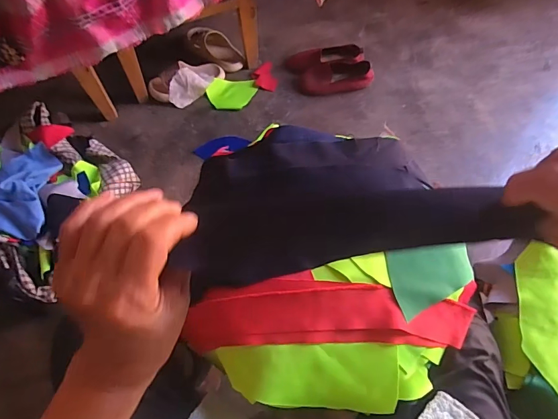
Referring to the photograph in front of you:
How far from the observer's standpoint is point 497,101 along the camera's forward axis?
117.8cm

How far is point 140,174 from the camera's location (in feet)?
3.281

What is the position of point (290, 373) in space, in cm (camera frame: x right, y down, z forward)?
(1.1, 16.9, 39.4)

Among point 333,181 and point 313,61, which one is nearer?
point 333,181

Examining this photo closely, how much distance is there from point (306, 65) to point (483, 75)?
593 millimetres

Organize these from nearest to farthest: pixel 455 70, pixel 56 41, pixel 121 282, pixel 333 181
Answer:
pixel 121 282
pixel 333 181
pixel 56 41
pixel 455 70

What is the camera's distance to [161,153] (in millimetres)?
1042

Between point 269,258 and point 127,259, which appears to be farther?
point 269,258

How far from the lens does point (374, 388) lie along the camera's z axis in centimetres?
41.1

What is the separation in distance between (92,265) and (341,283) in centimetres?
26.5

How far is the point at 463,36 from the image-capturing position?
50.09 inches

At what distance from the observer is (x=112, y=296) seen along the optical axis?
21.0cm

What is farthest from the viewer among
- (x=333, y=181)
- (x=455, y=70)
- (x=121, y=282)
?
(x=455, y=70)

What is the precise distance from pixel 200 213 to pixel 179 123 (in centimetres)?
73.1

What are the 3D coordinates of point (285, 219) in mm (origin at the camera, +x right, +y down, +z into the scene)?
(7, 11, 438)

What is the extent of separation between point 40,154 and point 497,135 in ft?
4.092

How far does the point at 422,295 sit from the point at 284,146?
24.1cm

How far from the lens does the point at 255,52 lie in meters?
1.147

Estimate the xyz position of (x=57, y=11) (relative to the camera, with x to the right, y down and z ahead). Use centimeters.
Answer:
(-42.3, -37.7, 72.2)

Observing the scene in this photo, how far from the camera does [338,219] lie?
439 millimetres

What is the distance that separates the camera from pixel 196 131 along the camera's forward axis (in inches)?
42.57

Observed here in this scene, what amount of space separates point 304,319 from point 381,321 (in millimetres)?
81

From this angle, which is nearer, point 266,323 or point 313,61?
point 266,323
